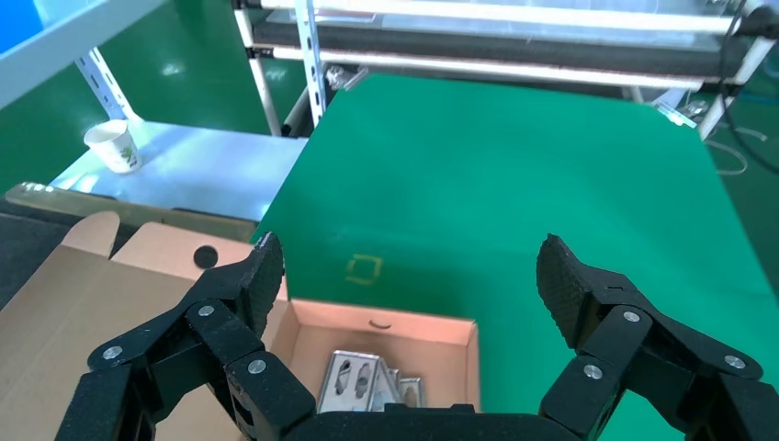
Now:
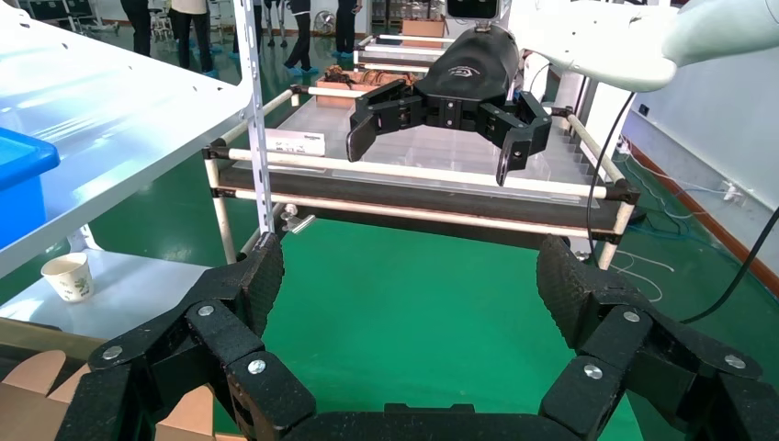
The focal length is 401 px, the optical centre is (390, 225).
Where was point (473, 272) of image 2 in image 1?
[563, 128]
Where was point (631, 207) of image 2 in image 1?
[769, 44]
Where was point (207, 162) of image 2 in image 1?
[237, 13]
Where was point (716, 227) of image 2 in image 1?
out of view
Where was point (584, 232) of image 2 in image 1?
[694, 84]
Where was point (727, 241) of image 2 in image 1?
out of view
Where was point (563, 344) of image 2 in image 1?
[678, 208]
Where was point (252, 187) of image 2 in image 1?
[292, 41]
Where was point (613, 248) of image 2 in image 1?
[726, 102]
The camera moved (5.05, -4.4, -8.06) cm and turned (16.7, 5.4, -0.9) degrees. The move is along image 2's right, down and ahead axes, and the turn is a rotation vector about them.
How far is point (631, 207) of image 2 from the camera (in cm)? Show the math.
In image 1: (769, 44)
Lens distortion: small
Corrected for the turn = (769, 44) rotated by (-16.7, -5.4, 0.9) degrees = (680, 184)
Disparity in x = 680 − 631 = 49 px
Pixels from centre = 680 − 390 = 290 px
Depth = (focal length × move right − pixels from centre × move ahead) / disparity = (401 × 5.05 − 290 × (-8.06)) / 49 = (2025.05 − (-2337.4)) / 49 = 4362.45 / 49 = 89.0 cm
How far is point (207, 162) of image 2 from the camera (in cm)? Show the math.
In image 1: (237, 13)
Lens distortion: small
Corrected for the turn = (237, 13) rotated by (-16.7, -5.4, 0.9) degrees = (213, 138)
Disparity in y = 138 − 162 = -24 px
Pixels from centre = 138 − 225 = -87 px
Depth = (focal length × move down − pixels from centre × move ahead) / disparity = (401 × (-4.4) − (-87) × (-8.06)) / (-24) = (-1764.4 − 701.22) / (-24) = -2465.62 / (-24) = 102.7 cm
